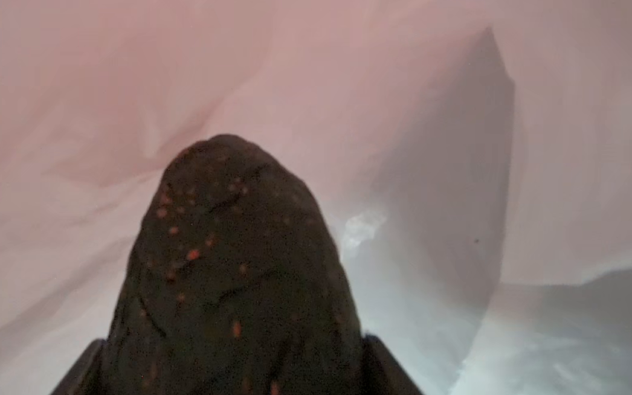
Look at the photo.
depth offset the surface at [567, 334] relative to the surface at [257, 239]:
10 centimetres.
the surface at [185, 331] → the surface at [257, 239] length:
2 centimetres.
range to the surface at [599, 390]:
16 centimetres.
measured distance the surface at [599, 390] to the surface at [623, 121]:
8 centimetres.
farther from viewpoint the surface at [183, 296] vs the surface at [573, 382]:
The surface at [573, 382].
